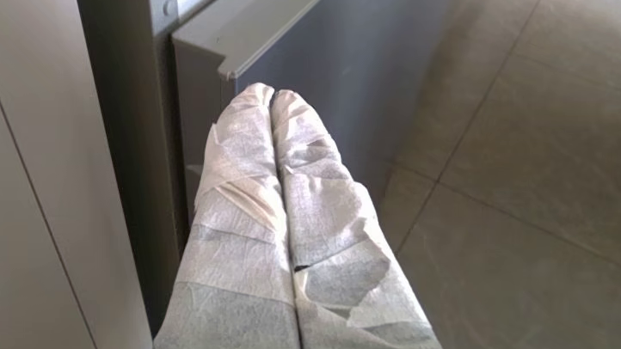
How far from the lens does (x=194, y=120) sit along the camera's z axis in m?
0.378

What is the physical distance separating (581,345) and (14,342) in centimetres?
103.6

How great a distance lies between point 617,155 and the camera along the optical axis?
146.7cm

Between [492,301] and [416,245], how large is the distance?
0.176 meters

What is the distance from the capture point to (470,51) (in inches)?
67.25

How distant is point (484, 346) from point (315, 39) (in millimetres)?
861

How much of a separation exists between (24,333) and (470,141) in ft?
4.059

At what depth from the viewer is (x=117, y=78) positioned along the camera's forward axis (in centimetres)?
36.6

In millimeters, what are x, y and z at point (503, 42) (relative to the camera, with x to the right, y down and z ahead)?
(557, -391, 1741)

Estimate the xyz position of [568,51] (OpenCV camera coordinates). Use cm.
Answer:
(73.0, -35.8, 172.9)

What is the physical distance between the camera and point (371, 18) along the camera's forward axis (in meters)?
0.555

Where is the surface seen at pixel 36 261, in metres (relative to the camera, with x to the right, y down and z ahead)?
(-0.187, 0.060, 0.364)

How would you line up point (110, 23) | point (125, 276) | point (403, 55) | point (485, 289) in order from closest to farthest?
point (110, 23)
point (125, 276)
point (403, 55)
point (485, 289)

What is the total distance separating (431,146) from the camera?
144.4cm

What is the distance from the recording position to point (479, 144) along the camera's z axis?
4.790 feet

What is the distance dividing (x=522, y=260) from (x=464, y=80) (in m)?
0.569

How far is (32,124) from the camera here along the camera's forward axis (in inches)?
11.37

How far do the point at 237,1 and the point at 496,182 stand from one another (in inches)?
44.00

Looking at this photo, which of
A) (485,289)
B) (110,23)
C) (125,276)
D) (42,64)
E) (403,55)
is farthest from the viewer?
(485,289)

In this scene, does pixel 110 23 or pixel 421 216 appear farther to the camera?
pixel 421 216

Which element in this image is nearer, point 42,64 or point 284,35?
point 42,64

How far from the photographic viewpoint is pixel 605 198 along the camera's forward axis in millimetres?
1375

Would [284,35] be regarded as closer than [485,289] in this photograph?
Yes
